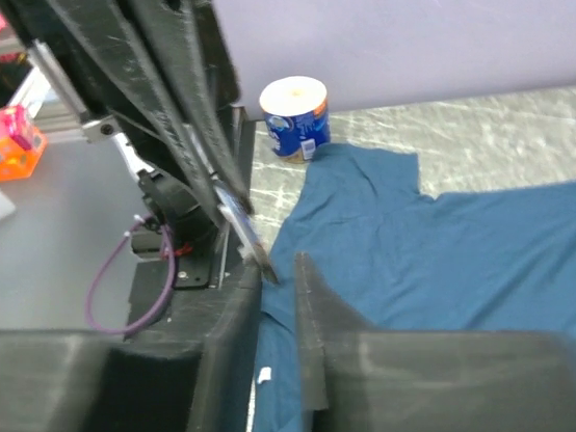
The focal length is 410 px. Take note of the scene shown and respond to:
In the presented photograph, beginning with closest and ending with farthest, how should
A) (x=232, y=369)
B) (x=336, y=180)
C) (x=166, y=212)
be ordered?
1. (x=232, y=369)
2. (x=166, y=212)
3. (x=336, y=180)

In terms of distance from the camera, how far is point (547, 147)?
24.98 inches

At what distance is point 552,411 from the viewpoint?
30 mm

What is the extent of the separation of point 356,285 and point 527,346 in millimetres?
510

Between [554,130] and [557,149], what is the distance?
0.145ft

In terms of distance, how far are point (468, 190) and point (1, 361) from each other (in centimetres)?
64.6

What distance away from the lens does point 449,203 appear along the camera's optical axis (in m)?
0.593

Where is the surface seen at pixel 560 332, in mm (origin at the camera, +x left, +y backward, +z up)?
(-311, -460, -133)

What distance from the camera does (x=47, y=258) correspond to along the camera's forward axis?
645 mm

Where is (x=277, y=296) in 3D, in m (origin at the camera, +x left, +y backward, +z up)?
(0.014, -0.539, -0.106)

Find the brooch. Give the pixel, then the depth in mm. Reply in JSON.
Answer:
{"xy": [246, 238], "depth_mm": 134}

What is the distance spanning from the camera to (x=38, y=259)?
2.126 feet

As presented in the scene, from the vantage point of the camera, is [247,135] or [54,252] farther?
[247,135]

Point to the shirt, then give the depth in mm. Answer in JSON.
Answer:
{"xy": [451, 267], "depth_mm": 529}

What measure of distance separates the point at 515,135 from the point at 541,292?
0.289 meters

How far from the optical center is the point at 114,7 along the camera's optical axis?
0.473 ft

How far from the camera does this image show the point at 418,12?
65.0 centimetres

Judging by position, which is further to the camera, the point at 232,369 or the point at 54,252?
the point at 54,252

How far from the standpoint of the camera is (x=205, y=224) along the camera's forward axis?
23.54 inches
